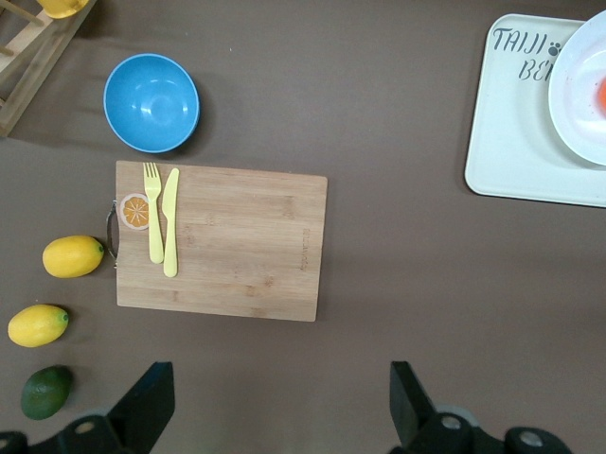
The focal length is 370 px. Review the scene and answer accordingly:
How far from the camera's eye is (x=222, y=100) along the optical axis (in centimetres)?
56.2

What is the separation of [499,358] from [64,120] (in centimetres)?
80.8

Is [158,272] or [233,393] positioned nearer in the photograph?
[158,272]

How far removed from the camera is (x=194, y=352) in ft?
2.04

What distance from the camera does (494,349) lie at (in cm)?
61.7

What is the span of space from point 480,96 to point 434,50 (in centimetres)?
9.9

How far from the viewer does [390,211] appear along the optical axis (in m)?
0.59

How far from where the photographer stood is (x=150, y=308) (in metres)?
0.61

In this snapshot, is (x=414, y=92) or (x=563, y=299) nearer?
(x=414, y=92)

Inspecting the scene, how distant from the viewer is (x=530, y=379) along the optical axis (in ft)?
2.05

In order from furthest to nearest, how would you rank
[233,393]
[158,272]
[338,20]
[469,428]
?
[233,393] > [158,272] > [338,20] > [469,428]

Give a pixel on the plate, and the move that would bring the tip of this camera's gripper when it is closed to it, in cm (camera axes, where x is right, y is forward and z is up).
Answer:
[577,104], offset (42.5, 39.2, 25.6)

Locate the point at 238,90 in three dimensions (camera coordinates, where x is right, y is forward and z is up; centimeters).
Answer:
(-10.4, 55.9, 21.5)

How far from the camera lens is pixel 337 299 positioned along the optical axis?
608 millimetres

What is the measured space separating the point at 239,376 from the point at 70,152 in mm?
458

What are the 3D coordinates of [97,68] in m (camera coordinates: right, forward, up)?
(-0.319, 0.555, 0.248)

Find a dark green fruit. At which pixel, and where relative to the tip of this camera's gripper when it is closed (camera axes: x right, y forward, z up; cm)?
[45,392], offset (-40.6, 41.8, -19.6)

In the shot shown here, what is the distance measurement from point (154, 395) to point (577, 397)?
2.479ft

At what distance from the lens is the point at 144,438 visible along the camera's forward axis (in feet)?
0.41
